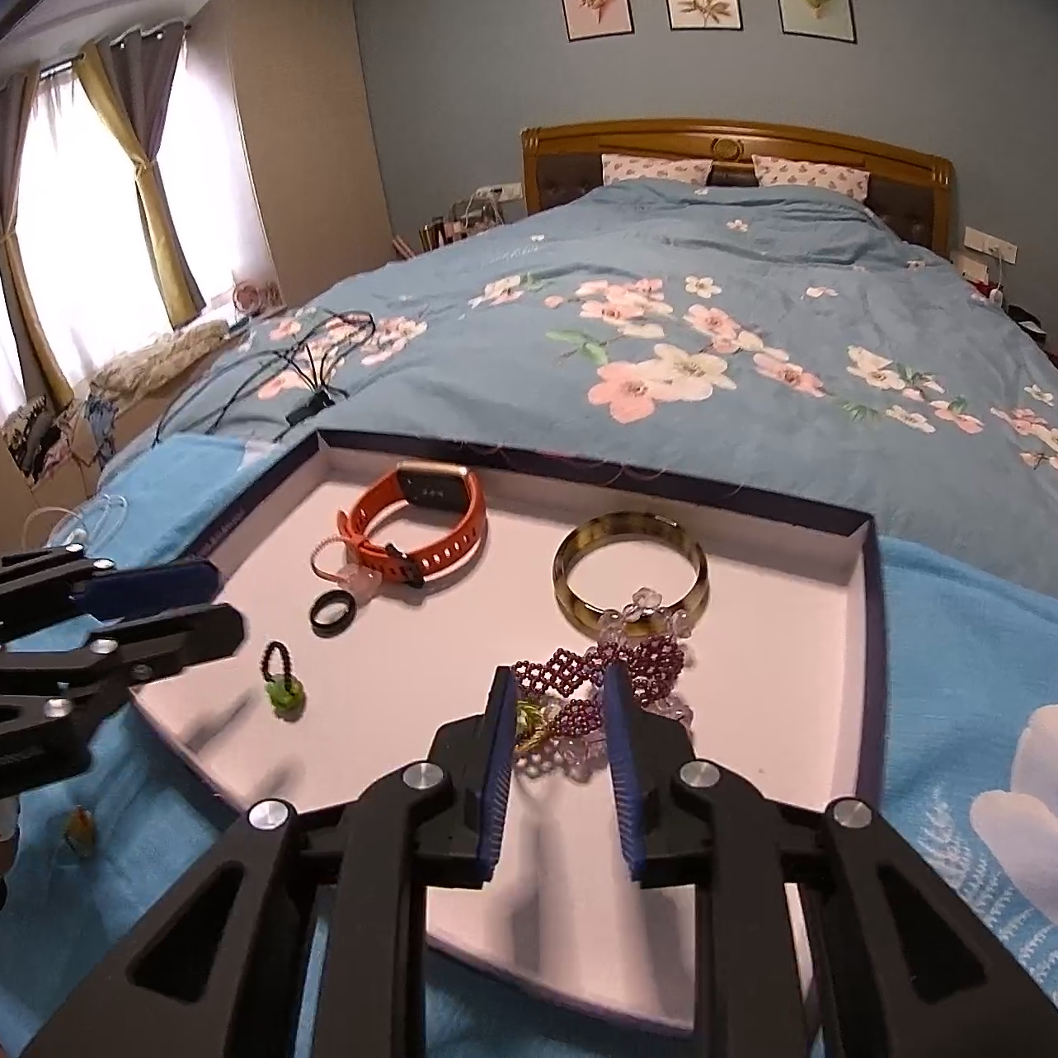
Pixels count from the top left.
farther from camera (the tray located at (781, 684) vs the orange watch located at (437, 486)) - The orange watch.
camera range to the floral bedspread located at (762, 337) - 0.597 m.
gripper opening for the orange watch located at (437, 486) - 0.065 m.
